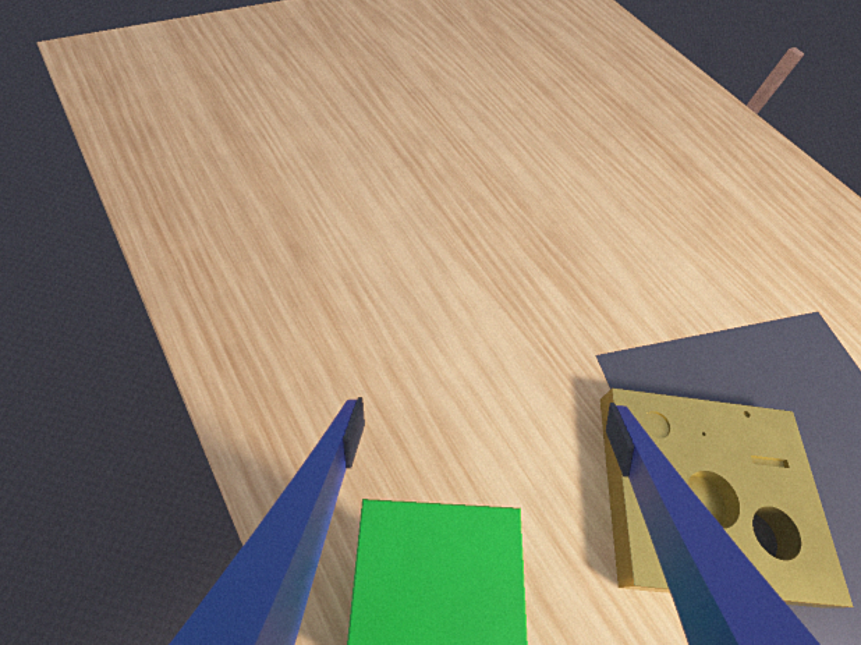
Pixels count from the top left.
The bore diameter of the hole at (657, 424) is 1 in.
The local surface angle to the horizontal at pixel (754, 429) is 0°.
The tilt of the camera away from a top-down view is 31°.
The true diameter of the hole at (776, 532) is 2 in.
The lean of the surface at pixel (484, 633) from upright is 90°.
